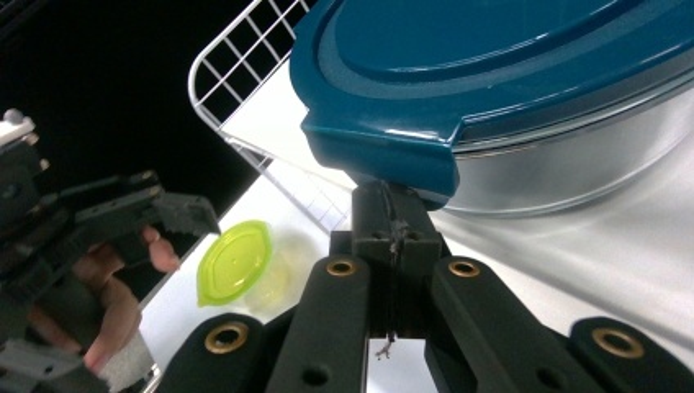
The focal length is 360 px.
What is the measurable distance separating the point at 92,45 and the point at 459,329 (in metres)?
1.110

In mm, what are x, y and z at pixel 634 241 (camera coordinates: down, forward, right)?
(35, 272, 222)

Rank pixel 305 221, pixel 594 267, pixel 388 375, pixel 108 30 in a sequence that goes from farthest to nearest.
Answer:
pixel 108 30 > pixel 305 221 > pixel 388 375 > pixel 594 267

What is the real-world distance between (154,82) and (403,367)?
39.62 inches

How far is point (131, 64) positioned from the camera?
937 millimetres

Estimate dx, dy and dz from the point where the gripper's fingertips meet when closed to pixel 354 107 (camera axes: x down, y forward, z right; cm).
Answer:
(-3.7, 1.0, -0.6)

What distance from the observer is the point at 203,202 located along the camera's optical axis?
208 mm

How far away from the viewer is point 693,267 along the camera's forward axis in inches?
9.71

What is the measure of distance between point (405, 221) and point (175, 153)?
1.127 metres

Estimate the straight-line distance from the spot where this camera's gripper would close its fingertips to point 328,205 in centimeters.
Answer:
35.8

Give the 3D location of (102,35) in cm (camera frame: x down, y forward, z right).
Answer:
(-40.0, 87.8, -60.7)

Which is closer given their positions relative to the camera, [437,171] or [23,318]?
[437,171]

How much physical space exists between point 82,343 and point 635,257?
0.394 metres

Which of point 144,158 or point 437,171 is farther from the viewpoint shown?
point 144,158

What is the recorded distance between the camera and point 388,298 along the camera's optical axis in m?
0.087

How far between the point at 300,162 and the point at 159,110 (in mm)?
974

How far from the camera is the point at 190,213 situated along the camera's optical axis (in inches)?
8.23

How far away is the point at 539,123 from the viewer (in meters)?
0.084

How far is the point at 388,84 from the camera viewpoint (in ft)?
0.403

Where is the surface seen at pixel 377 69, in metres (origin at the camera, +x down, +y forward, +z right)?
(-0.045, 0.128, 0.011)

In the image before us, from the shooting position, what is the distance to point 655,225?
10.68 inches

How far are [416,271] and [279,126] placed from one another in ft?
0.629

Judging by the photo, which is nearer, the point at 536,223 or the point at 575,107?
the point at 575,107

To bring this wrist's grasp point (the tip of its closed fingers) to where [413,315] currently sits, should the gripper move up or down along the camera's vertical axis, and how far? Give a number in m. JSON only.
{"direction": "down", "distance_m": 0.023}

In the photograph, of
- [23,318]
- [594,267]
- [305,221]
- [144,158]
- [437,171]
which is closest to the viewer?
[437,171]

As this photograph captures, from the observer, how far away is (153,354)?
464mm

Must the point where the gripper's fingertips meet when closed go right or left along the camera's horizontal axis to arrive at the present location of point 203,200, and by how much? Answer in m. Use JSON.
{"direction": "left", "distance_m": 0.093}
